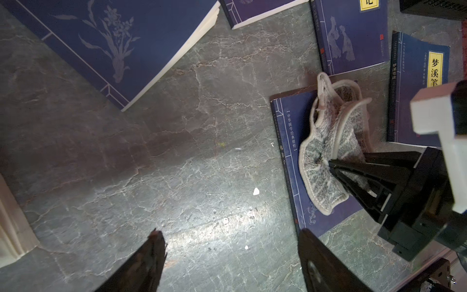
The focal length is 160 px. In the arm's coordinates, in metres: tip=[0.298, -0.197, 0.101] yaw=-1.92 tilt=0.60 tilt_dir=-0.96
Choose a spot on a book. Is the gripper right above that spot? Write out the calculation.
Book: at (351, 23)
Spot straight below the gripper: (201, 195)
Gap right in the picture ≈ 0.220 m
Gap up in the picture ≈ 0.220 m
Picture right, in the arm's axes = (cos(yaw), sin(yaw)) = (cos(-1.92), sin(-1.92)) = (-0.342, -0.940)
Picture up, in the arm's axes = (-sin(yaw), cos(yaw)) = (0.940, -0.342)
Move = gap right × picture right + gap up × picture up = 0.220 × (-0.342, -0.940) + 0.220 × (0.940, -0.342) = (0.132, -0.282) m
Target = tip + move = (0.298, -0.197) + (0.132, -0.282) = (0.430, -0.479) m
Distance to move = √(0.132² + (-0.282)²) = 0.311 m
Lined up (within 0.02 m)? 0.311 ≥ 0.02, so no
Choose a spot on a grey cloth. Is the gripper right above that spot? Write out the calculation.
Grey cloth: at (338, 139)
Spot straight below the gripper: (201, 195)
Gap right in the picture ≈ 0.153 m
Gap up in the picture ≈ 0.057 m
Picture right, in the arm's axes = (cos(yaw), sin(yaw)) = (cos(-1.92), sin(-1.92)) = (-0.342, -0.940)
Picture up, in the arm's axes = (-sin(yaw), cos(yaw)) = (0.940, -0.342)
Move = gap right × picture right + gap up × picture up = 0.153 × (-0.342, -0.940) + 0.057 × (0.940, -0.342) = (0.001, -0.163) m
Target = tip + move = (0.298, -0.197) + (0.001, -0.163) = (0.299, -0.360) m
Distance to move = √(0.001² + (-0.163)²) = 0.163 m
Lined up (within 0.02 m)? 0.163 ≥ 0.02, so no
